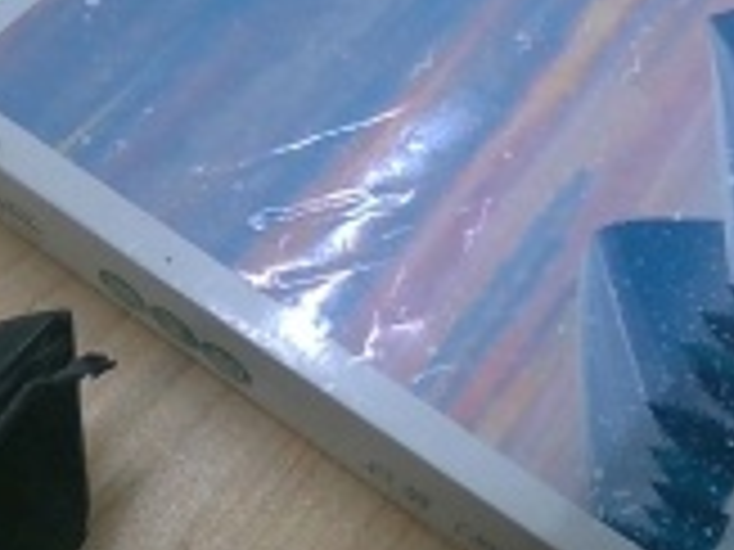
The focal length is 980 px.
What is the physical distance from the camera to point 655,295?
0.361 feet

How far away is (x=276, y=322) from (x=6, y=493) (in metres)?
0.036

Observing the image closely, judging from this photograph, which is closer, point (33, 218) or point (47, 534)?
point (47, 534)

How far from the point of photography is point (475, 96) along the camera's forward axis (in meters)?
0.120

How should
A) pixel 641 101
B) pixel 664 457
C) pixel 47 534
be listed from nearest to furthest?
1. pixel 47 534
2. pixel 664 457
3. pixel 641 101

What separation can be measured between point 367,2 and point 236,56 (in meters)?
0.019

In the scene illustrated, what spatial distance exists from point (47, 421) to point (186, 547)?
0.104 ft

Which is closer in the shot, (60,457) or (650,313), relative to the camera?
(60,457)

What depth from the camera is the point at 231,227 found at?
10.7cm

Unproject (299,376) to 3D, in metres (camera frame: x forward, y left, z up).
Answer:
(0.100, 0.007, -0.010)

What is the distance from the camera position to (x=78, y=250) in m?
0.111

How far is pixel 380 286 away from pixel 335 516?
0.027 metres

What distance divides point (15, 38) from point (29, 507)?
6.0cm

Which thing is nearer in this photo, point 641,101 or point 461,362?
point 461,362

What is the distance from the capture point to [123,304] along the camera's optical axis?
4.52 inches

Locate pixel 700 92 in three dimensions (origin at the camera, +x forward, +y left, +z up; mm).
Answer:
(125, -42, 23)

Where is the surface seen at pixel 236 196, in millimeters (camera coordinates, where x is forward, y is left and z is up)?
(108, 14, 9)

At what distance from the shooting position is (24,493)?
0.076 metres

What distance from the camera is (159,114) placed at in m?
0.112

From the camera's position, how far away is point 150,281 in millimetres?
104

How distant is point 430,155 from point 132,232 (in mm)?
35

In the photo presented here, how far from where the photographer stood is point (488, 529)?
0.331ft

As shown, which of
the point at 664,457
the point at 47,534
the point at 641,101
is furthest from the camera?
the point at 641,101
